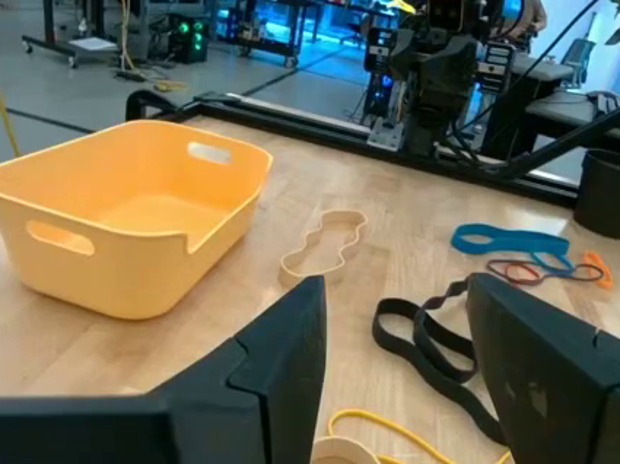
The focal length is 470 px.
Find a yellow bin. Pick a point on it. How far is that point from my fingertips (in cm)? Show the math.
Where the fingertips would meet: pixel (395, 289), depth ≈ 11.0 cm
Yellow bin: pixel (124, 206), depth ≈ 44.0 cm
Ahead = object depth - fingertip depth = 44.0 - 11.0 = 33.0 cm
Right of the fingertips ≈ -22.2 cm
Down from the fingertips ≈ -1.9 cm
Total distance = sqrt(ahead^2 + right^2 + down^2) = sqrt(33.0^2 + (-22.2)^2 + (-1.9)^2) = 39.8 cm
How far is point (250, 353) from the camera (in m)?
0.069
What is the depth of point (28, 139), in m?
2.473
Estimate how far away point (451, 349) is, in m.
0.362
